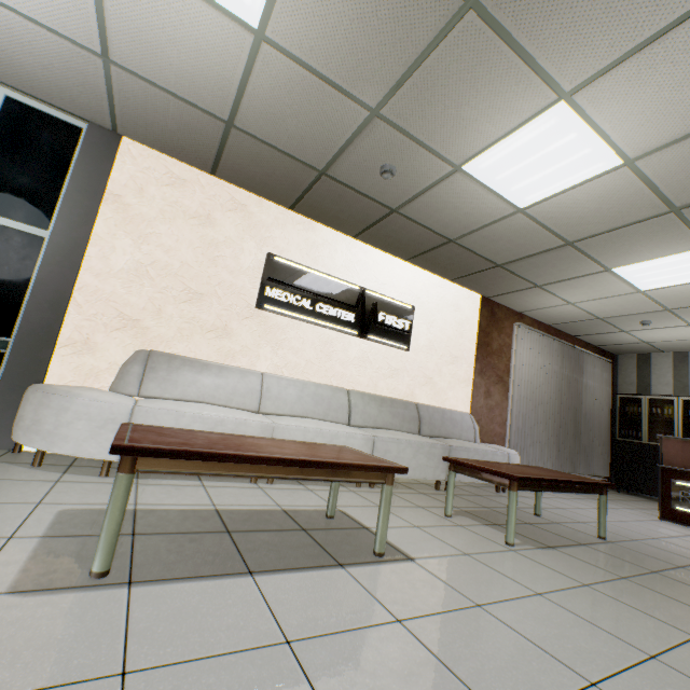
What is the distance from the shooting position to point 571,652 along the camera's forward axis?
1424 millimetres

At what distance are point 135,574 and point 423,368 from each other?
4.70 meters

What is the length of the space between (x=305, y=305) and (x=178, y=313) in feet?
4.98

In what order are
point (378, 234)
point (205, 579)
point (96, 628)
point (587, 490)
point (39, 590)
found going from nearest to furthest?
point (96, 628), point (39, 590), point (205, 579), point (587, 490), point (378, 234)

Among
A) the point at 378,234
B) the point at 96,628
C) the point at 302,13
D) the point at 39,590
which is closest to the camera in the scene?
the point at 96,628

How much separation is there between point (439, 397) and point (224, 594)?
15.6ft

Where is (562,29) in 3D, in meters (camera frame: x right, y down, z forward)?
(1.33, -1.93, 2.11)

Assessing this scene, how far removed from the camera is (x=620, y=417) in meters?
8.16

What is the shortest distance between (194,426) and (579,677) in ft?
9.31

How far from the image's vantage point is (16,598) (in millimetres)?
1206

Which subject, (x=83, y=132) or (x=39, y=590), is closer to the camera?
(x=39, y=590)

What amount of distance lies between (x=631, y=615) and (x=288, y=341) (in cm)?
378

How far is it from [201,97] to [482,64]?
233 cm

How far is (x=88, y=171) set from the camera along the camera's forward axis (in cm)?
352

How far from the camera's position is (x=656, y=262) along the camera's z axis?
4.43 metres

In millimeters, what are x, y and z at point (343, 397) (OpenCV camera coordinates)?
(-21, 694, 4578)

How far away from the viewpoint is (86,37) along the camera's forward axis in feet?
8.72

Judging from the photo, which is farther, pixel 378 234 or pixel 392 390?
pixel 392 390

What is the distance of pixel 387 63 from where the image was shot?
2480 millimetres

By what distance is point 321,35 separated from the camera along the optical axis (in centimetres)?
237

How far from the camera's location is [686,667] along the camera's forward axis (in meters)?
1.45

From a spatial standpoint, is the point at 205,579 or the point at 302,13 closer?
the point at 205,579

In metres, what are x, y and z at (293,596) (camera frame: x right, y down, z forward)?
(-0.22, 1.09, 1.50)
